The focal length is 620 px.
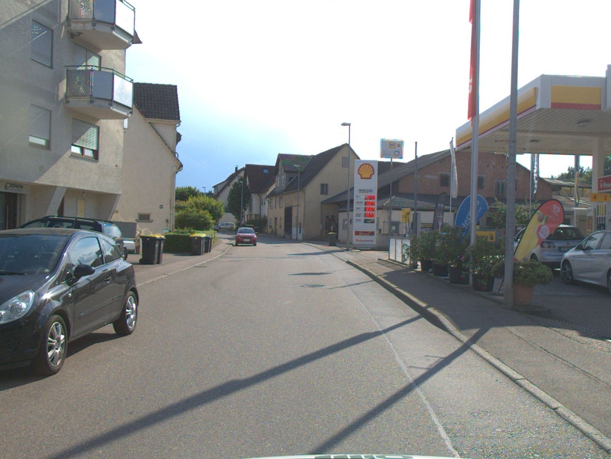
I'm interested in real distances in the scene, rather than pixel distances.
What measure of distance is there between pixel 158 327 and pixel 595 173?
1730 cm

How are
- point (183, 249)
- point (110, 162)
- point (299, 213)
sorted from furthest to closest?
point (299, 213) → point (183, 249) → point (110, 162)

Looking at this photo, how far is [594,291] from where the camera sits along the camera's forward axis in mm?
15585

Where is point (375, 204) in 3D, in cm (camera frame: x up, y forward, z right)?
(199, 5226, 597)

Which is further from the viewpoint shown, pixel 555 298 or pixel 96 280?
pixel 555 298

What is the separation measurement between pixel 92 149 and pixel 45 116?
3.20 meters

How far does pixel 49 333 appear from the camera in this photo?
20.9 feet

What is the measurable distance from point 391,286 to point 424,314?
16.1ft

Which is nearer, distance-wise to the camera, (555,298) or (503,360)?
(503,360)

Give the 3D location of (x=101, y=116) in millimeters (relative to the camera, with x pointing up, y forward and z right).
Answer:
(4299, 25022, -8151)

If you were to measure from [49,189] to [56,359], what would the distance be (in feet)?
60.1

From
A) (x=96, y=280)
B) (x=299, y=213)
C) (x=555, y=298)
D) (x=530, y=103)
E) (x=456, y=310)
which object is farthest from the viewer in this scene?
(x=299, y=213)

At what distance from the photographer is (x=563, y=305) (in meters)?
12.4

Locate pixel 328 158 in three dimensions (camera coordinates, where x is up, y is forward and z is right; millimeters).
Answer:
(8087, 73876, 2773)

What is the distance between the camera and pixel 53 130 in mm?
22733

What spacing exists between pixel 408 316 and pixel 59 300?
627 cm

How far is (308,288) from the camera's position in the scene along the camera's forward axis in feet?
52.1

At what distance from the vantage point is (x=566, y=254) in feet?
56.8

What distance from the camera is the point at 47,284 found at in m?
6.59

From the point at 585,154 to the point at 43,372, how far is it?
24.6 meters

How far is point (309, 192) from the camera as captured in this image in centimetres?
7190

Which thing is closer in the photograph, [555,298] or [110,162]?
[555,298]

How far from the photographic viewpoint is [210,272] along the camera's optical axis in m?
21.4
